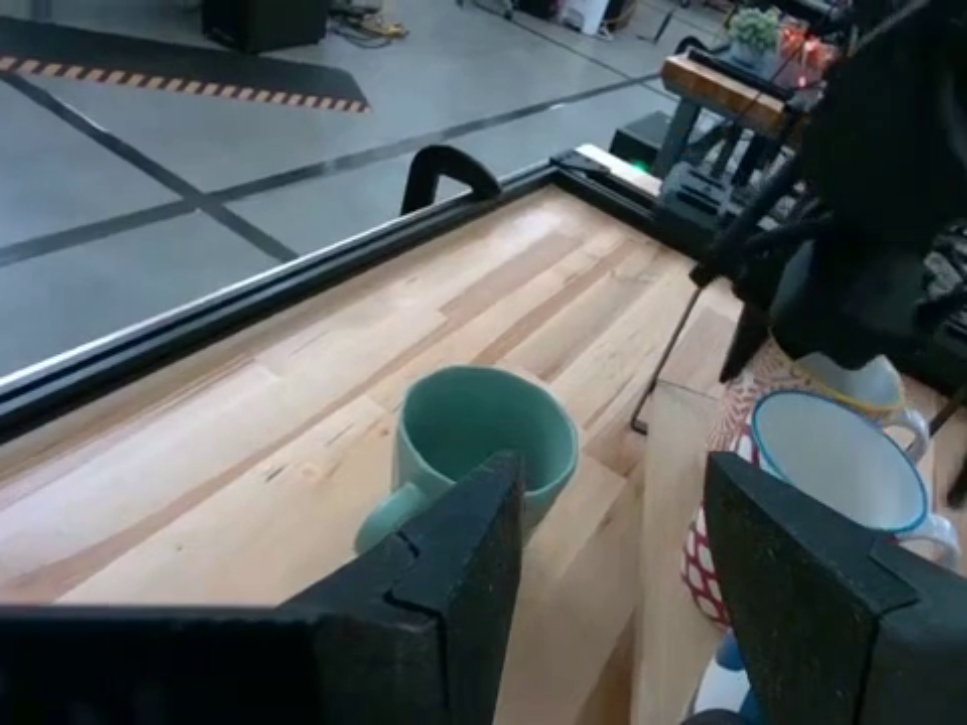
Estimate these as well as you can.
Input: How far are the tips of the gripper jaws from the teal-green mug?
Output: Approx. 10.0 in.
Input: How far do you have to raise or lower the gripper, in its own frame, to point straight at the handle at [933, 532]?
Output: Down: 4.3 in.
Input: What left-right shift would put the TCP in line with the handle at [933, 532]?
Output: Right: 6.0 in.
